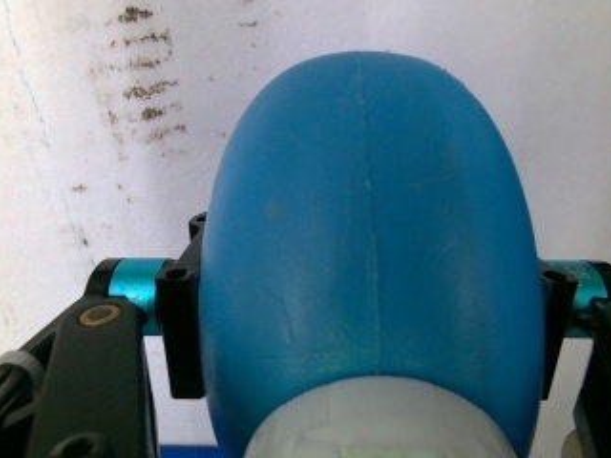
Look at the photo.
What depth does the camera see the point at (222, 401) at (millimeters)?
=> 70 millimeters, roughly.
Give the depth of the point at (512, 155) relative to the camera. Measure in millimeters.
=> The point at (512, 155) sits about 205 millimeters away.
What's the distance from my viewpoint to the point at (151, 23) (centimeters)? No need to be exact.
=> Roughly 19 centimeters.
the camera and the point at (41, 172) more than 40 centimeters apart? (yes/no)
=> no
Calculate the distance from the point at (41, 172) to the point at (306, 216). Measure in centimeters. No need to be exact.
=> Straight line: 21 centimeters.
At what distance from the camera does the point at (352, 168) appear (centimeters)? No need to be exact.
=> I'd say 7 centimeters.
